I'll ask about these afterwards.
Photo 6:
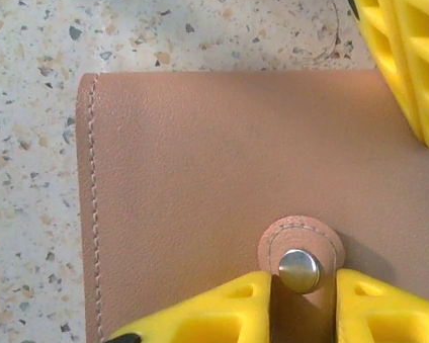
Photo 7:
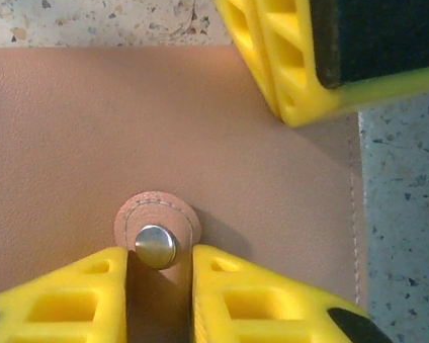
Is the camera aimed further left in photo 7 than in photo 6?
no
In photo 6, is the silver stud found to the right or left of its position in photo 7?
right
